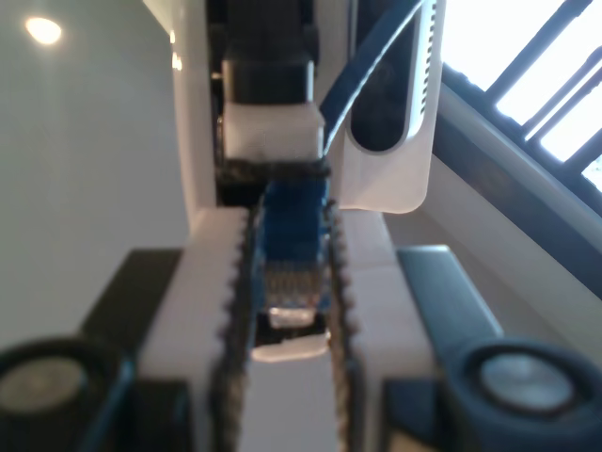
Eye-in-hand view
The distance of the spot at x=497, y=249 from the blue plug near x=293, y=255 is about 3.2 m.
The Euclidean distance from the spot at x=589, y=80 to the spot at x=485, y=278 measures 1.1 m.
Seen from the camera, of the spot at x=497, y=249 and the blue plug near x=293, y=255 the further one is the spot at x=497, y=249.
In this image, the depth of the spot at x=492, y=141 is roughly 3.0 m.
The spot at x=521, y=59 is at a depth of 2.9 m.
